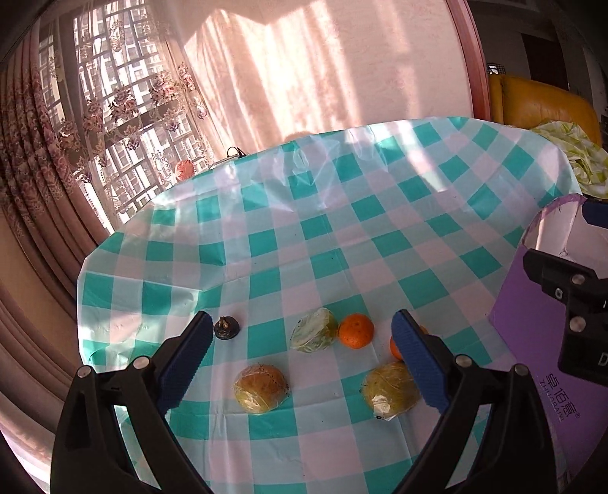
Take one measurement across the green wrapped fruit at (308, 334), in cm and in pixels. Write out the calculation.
Real size ≈ 6.0 cm
Edges: (289, 345), (336, 321)
Size in pixels = √((336 - 289)² + (345 - 321)²) = 53 px
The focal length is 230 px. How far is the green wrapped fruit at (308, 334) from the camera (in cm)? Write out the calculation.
Depth = focal length × real size / size in pixels = 230 × 6.0 / 53 = 26.0 cm
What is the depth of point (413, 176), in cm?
45.5
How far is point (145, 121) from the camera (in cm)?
84.6
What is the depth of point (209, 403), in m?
0.235
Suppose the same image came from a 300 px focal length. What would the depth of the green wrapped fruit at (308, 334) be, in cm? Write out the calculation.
Depth = focal length × real size / size in pixels = 300 × 6.0 / 53 = 34.0 cm
